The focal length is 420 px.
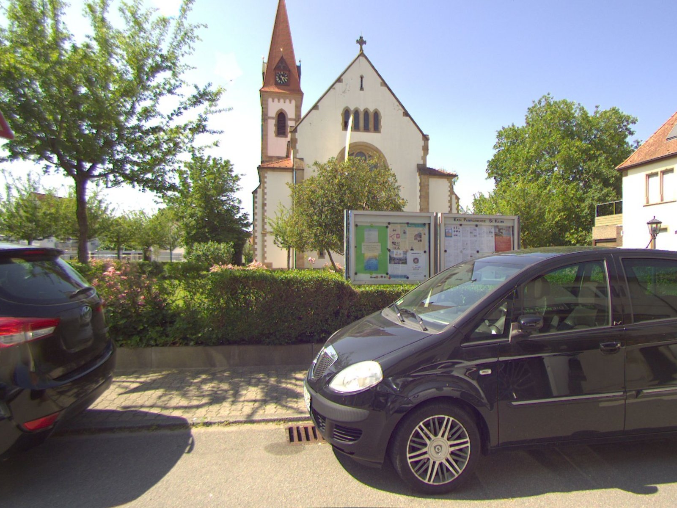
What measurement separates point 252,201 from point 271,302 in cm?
3120

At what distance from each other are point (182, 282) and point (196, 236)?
36.0m

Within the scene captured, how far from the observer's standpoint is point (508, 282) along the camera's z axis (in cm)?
290

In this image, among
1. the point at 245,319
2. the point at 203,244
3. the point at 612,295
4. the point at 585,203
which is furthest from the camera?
the point at 585,203

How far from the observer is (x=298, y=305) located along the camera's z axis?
5.87m

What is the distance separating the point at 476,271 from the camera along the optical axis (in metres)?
3.52

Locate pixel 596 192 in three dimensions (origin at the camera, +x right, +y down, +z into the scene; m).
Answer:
(24.38, -5.58, 38.28)

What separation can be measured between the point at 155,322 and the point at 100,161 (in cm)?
234

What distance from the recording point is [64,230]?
2318cm

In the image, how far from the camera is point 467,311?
2.73m

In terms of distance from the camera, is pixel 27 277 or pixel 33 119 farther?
pixel 33 119

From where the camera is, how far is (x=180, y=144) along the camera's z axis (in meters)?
7.09

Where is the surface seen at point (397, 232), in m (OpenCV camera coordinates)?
(0.90, -0.32, 6.35)

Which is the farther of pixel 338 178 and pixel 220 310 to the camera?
pixel 338 178

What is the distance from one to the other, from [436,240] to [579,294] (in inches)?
119

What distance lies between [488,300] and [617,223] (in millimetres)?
32701

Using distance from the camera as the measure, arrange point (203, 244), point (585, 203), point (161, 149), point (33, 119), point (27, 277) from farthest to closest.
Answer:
1. point (585, 203)
2. point (203, 244)
3. point (161, 149)
4. point (33, 119)
5. point (27, 277)

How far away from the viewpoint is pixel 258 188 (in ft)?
118

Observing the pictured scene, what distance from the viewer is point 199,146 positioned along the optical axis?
7.28 m

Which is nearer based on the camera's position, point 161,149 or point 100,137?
point 100,137

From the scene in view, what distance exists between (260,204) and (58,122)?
99.0 ft

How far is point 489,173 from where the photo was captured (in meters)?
48.8

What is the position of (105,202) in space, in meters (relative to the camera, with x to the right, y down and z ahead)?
(-13.27, -2.82, 24.48)
